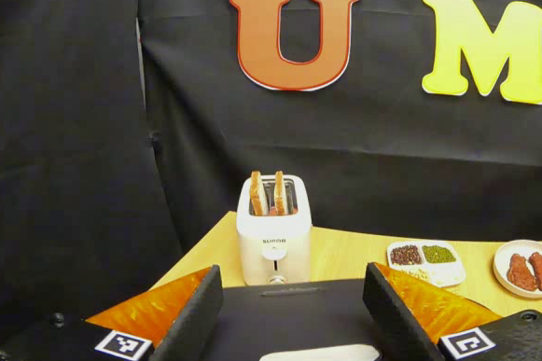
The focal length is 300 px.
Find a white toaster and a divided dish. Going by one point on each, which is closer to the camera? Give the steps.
White toaster: pixel (273, 232), depth ≈ 42.7 cm
Divided dish: pixel (424, 259), depth ≈ 52.9 cm
Depths: 42.7 < 52.9
Closer to the camera: white toaster
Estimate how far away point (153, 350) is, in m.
0.063
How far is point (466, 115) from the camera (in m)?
0.624
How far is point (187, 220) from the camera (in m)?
0.861
